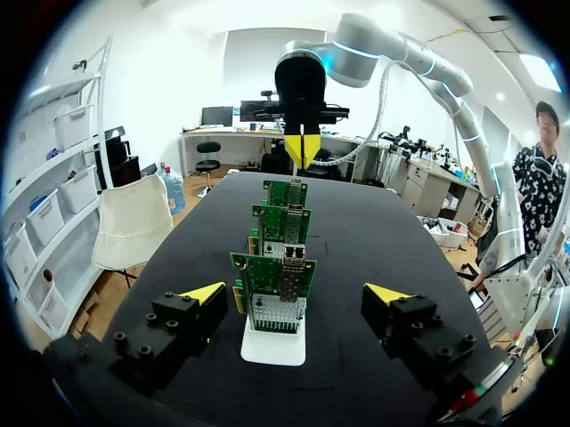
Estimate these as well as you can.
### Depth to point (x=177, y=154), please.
2.29m

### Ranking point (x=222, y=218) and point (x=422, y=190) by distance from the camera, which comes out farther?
point (x=422, y=190)

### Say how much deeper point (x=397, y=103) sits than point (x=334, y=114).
2.03m

